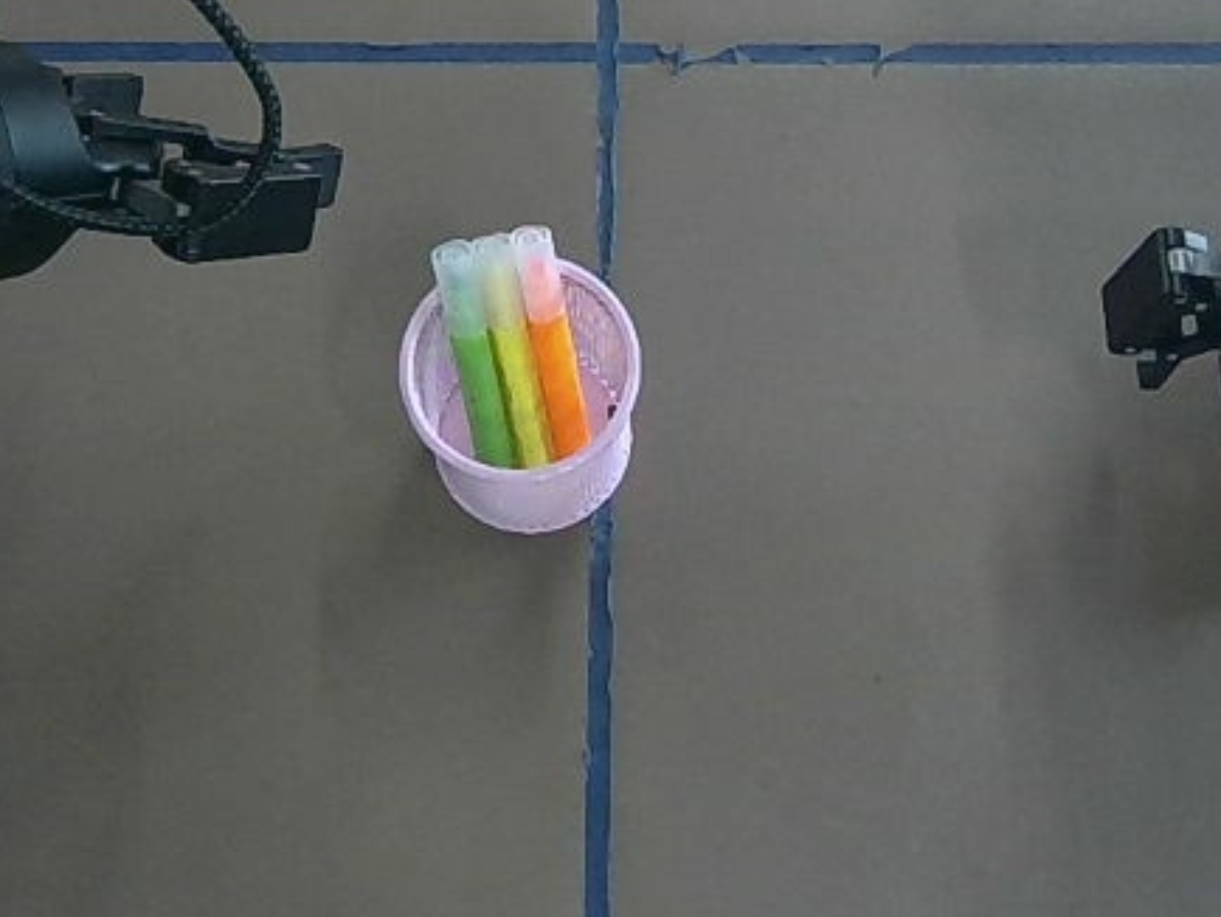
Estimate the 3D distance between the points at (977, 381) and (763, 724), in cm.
17.4
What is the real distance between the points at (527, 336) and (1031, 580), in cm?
23.5
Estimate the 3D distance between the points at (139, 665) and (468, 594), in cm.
13.5
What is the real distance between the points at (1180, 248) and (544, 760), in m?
0.319
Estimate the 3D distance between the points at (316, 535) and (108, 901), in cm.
16.2
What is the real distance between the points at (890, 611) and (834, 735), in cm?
5.5
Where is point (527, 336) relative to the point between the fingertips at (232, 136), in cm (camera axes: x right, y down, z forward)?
10.5, 7.4, 4.6
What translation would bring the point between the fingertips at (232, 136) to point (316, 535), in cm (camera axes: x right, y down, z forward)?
1.3, 15.8, 10.3
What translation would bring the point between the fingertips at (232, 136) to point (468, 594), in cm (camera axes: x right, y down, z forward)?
7.7, 18.2, 9.6
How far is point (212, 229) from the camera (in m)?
0.606
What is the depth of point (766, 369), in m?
0.848
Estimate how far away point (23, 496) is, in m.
0.823
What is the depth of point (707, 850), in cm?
77.4
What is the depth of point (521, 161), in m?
0.879
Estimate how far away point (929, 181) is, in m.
0.880
